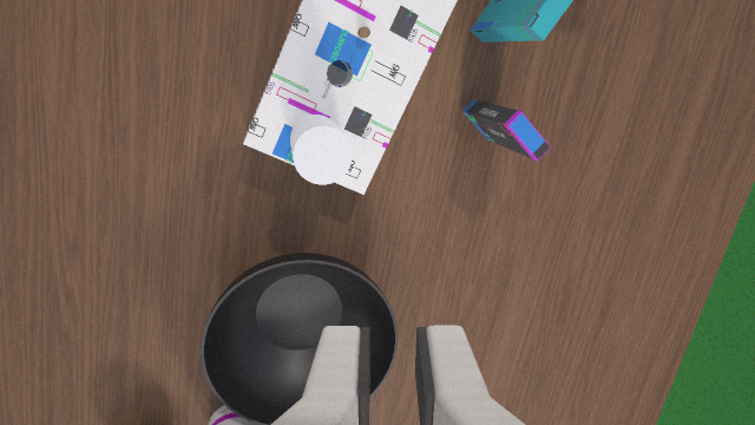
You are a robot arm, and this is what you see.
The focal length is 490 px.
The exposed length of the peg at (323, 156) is 2 in.
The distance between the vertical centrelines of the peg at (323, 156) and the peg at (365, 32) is 3 in.
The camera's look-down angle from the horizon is 68 degrees.
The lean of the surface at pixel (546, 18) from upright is 90 degrees.
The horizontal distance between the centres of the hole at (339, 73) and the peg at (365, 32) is 1 in.
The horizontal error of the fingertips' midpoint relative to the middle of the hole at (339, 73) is 2 in.
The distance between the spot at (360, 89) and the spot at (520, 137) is 4 in.
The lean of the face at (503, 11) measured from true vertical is 0 degrees.
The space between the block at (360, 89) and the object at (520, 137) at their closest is 2 in.
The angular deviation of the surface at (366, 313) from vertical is 44 degrees.
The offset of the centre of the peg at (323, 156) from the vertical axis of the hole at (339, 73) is 2 in.
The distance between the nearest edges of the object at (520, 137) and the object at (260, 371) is 5 in.
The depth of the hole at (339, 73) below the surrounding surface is 1 in.
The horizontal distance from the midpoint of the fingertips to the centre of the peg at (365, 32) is 3 in.
